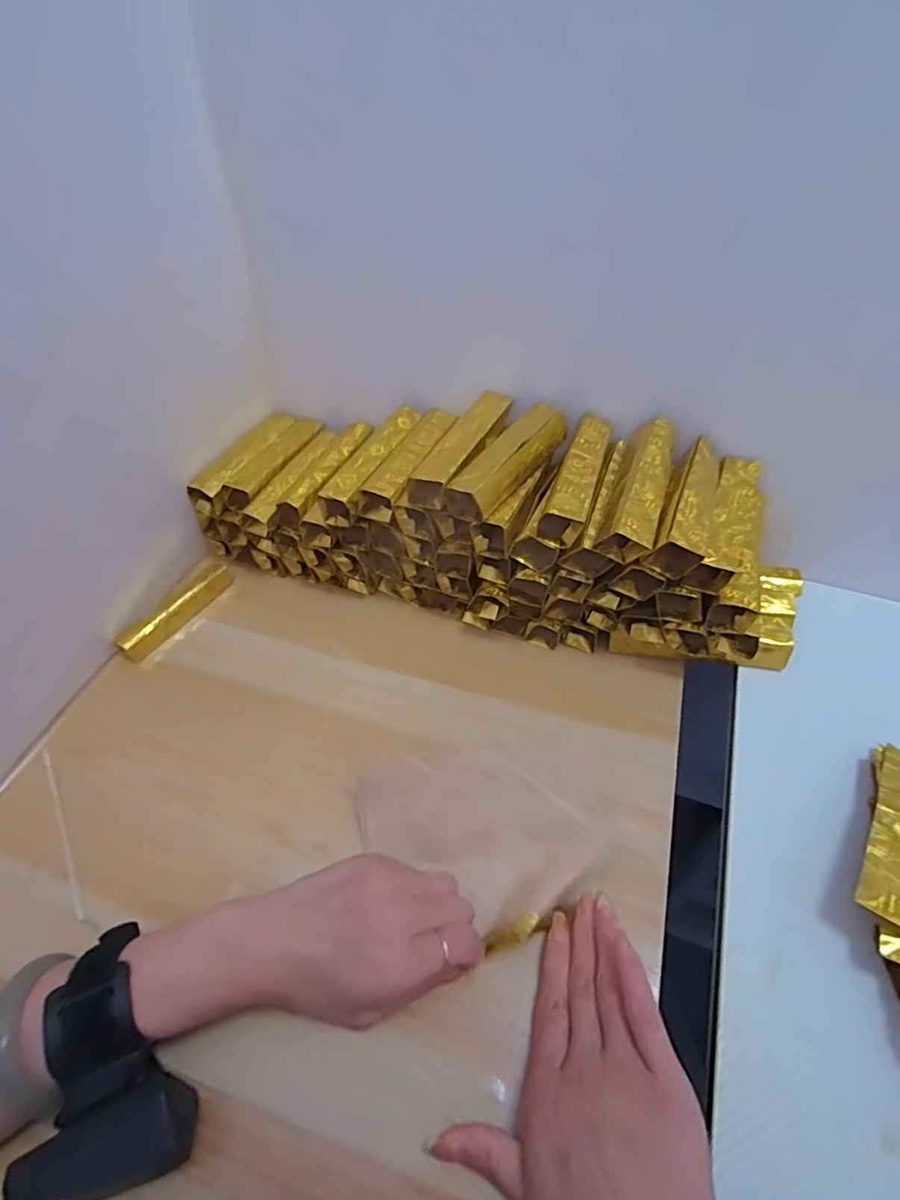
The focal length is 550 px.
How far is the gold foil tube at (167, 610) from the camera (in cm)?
49.7
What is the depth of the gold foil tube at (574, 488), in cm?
42.4
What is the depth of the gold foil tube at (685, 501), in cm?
40.6
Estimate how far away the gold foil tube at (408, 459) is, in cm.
46.7
